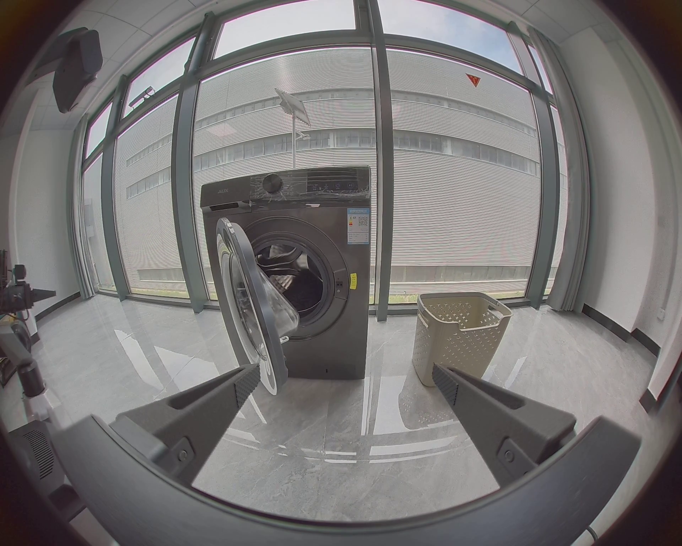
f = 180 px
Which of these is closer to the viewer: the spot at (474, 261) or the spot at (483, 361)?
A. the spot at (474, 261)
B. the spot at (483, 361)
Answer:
B
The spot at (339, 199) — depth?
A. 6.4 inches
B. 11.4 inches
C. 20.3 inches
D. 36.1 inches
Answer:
C
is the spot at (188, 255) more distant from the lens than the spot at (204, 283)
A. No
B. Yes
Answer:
A
